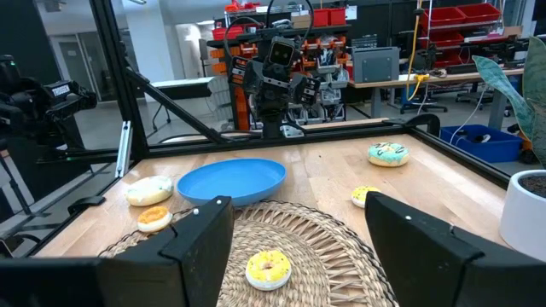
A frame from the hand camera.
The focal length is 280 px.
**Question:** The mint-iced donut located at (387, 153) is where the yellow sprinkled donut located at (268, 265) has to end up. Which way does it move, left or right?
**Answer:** right

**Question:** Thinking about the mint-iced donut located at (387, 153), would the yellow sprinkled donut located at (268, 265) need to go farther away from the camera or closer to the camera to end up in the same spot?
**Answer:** farther

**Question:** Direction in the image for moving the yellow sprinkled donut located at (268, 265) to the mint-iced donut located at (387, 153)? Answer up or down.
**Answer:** up

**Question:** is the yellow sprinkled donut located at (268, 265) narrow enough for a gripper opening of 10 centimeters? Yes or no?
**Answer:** yes

